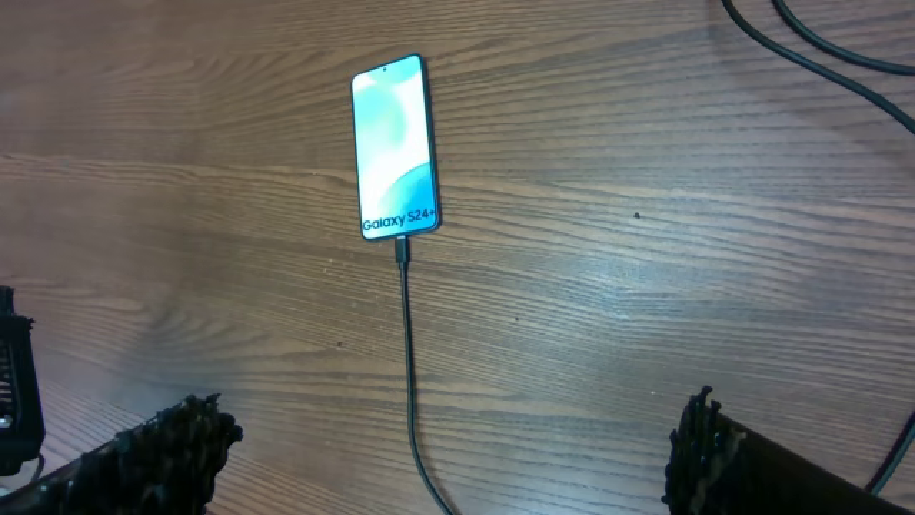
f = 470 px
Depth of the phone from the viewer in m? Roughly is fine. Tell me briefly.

The phone has a depth from the camera of 0.41m.

